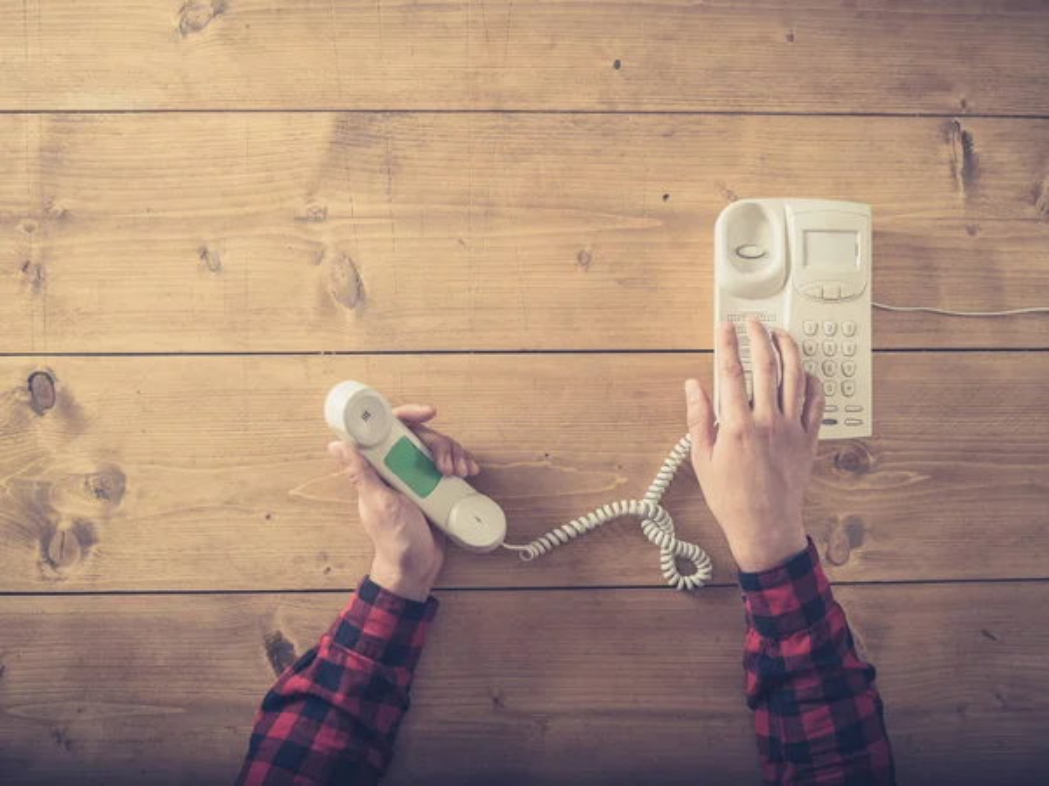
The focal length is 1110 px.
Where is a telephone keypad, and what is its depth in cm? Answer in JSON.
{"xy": [833, 367], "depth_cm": 92.3}
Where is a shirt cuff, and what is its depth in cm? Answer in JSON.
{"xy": [383, 626], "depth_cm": 91.2}
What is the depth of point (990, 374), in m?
0.969
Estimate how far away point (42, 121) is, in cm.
95.9
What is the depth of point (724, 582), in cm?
96.0
